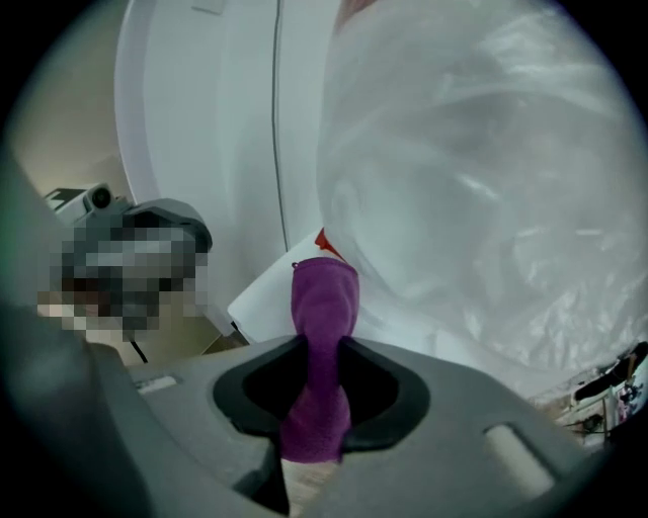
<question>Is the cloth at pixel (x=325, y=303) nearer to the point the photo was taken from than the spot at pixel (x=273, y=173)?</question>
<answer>Yep.</answer>
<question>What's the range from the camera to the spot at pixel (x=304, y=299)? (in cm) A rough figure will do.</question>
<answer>11 centimeters.</answer>
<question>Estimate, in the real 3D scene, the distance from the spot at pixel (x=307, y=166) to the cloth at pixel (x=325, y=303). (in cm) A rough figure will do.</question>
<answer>31 centimeters.</answer>
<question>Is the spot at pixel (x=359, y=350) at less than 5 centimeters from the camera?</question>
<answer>Nope.</answer>
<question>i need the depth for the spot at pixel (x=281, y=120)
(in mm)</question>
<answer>268 millimeters.</answer>
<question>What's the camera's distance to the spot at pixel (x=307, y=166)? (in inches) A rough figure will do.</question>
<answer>12 inches.</answer>
